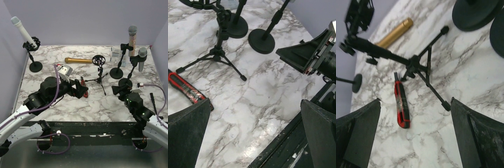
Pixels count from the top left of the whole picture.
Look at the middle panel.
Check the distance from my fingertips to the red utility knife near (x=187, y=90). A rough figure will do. The distance separating the red utility knife near (x=187, y=90) from the fingertips is 12 inches.
